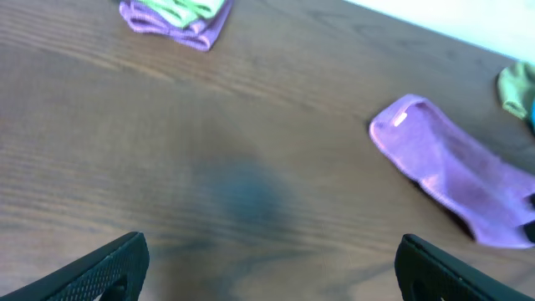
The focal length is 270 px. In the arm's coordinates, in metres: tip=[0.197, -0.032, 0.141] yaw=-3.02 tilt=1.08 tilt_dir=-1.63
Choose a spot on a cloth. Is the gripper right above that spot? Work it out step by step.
Cloth: pixel (480, 187)
Spot straight below the gripper: (208, 294)
Gap right in the image ≈ 0.329 m
Gap up in the image ≈ 0.132 m
Image right, in the arm's axes = (cos(yaw), sin(yaw)) = (cos(-3.02), sin(-3.02)) = (-0.993, -0.121)
Image up, in the arm's axes = (-sin(yaw), cos(yaw)) = (0.121, -0.993)
Move = gap right × image right + gap up × image up = 0.329 × (-0.993, -0.121) + 0.132 × (0.121, -0.993) = (-0.311, -0.171) m
Goal = tip + move = (0.197, -0.032) + (-0.311, -0.171) = (-0.114, -0.203) m
Length of the move = √((-0.311)² + (-0.171)²) = 0.355 m
Lined up (within 0.02 m)? 0.355 ≥ 0.02, so no
